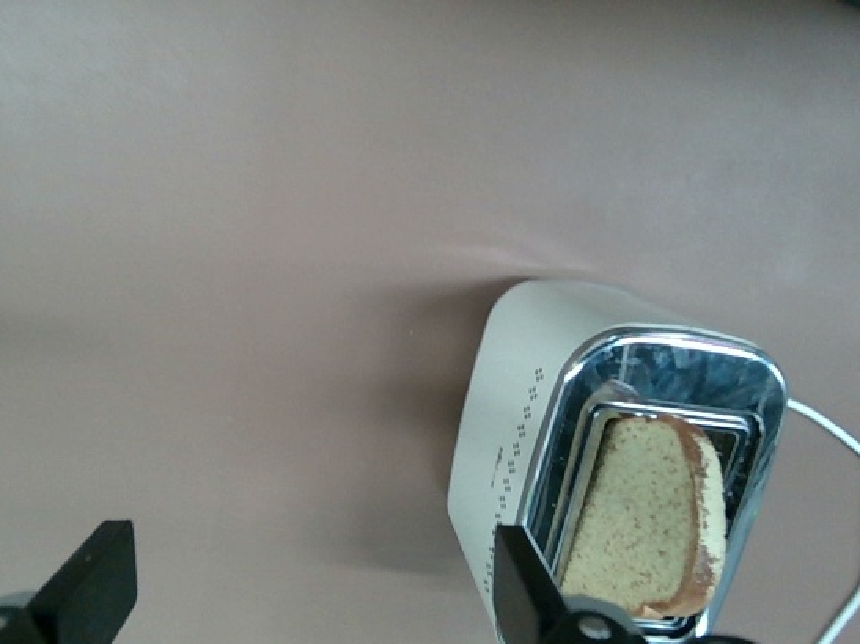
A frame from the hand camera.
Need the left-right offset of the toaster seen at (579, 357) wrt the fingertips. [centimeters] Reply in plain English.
For the fingers to line up with the toaster seen at (579, 357), the hand should shift 14.1 centimeters right.
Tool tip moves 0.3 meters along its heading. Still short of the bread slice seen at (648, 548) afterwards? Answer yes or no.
No.
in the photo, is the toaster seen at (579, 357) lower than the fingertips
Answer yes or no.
No.
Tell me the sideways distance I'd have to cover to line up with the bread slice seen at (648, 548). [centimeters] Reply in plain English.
To be in line with the bread slice seen at (648, 548), the fingertips should slide 16.4 centimeters right.
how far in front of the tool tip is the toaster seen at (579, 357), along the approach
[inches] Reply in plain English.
Projected onto the approach axis, the distance from the fingertips to the toaster seen at (579, 357) comes to 7.7 inches.
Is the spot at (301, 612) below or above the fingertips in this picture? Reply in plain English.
The spot at (301, 612) appears below the fingertips in the picture.
